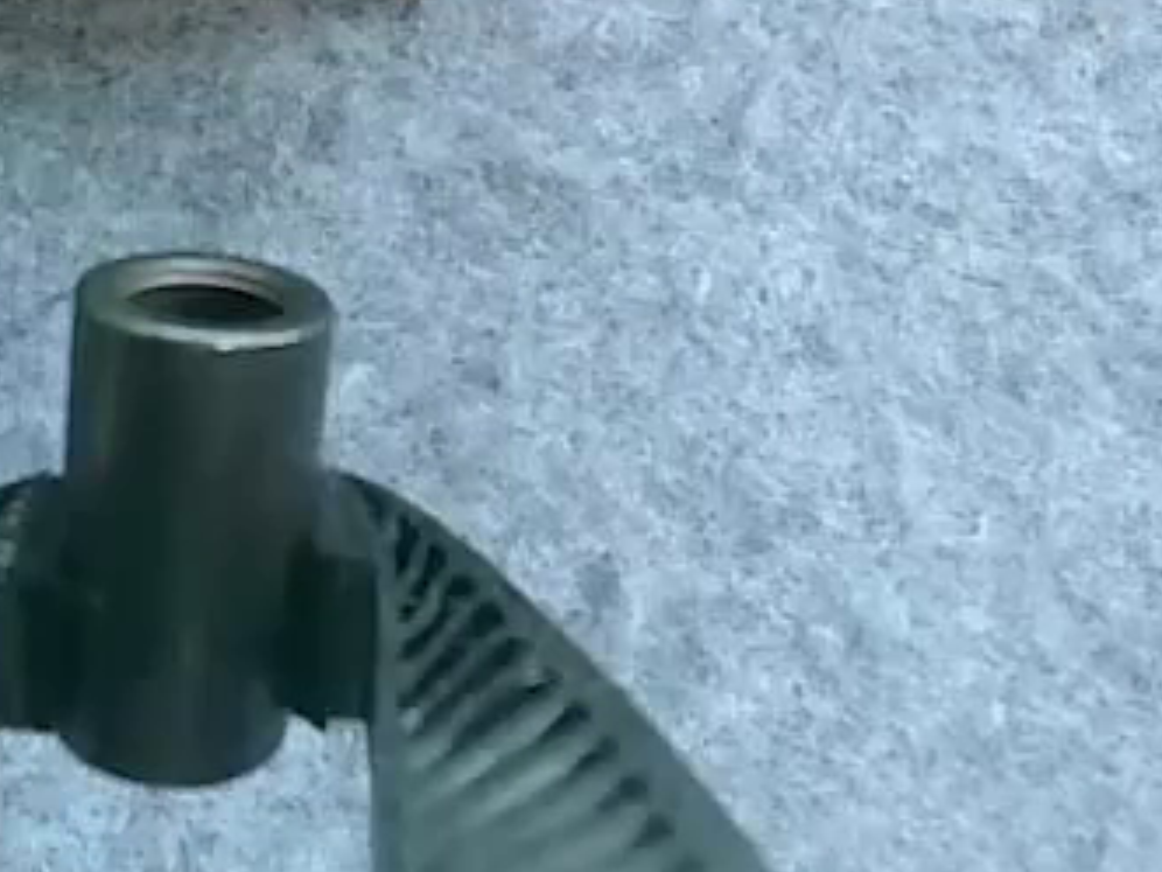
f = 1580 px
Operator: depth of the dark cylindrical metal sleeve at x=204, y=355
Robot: 11 centimetres
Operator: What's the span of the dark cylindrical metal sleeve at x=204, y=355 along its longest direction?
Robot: 4 centimetres
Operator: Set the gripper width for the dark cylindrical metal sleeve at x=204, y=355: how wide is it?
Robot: 2 centimetres
